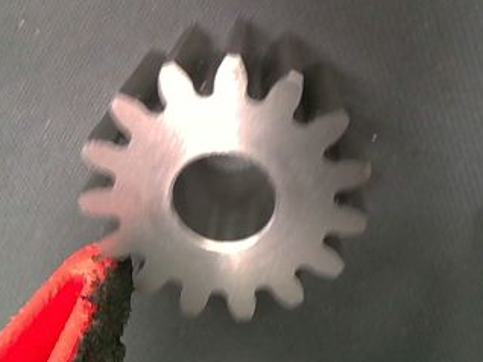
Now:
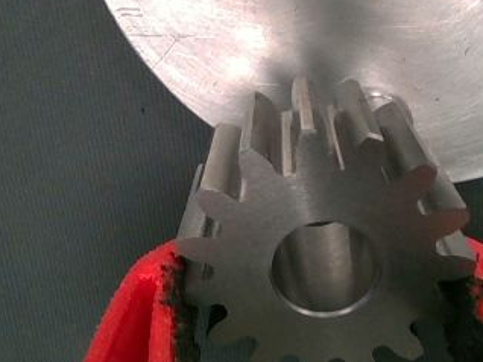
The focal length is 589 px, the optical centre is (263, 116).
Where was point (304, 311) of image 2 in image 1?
moved
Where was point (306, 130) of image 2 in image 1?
moved
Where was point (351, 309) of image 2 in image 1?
moved
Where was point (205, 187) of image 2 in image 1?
moved
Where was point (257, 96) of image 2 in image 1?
moved
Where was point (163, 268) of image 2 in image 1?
on the gripper
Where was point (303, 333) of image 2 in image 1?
moved
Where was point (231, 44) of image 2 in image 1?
out of view
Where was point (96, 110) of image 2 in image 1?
out of view
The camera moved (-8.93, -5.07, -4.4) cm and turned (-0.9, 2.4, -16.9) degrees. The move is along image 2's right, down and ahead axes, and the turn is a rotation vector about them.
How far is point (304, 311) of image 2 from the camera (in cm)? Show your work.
In image 1: it moved, so can't triangulate
Estimated depth ~ 8.4 cm
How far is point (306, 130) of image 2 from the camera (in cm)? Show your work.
In image 1: it moved, so can't triangulate
Estimated depth ~ 7.7 cm
